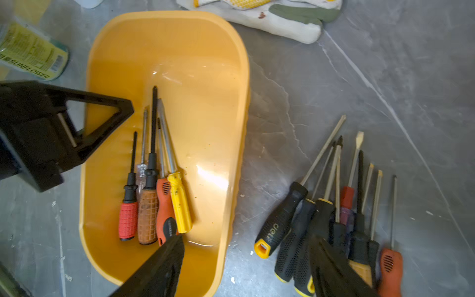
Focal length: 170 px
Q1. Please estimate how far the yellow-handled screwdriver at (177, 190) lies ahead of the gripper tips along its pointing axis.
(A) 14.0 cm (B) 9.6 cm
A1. (B) 9.6 cm

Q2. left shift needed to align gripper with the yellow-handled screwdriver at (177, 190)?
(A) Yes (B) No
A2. (A) Yes

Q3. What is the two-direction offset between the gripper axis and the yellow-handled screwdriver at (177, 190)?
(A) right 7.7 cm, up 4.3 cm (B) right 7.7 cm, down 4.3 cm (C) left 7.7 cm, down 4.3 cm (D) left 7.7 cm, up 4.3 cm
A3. (C) left 7.7 cm, down 4.3 cm

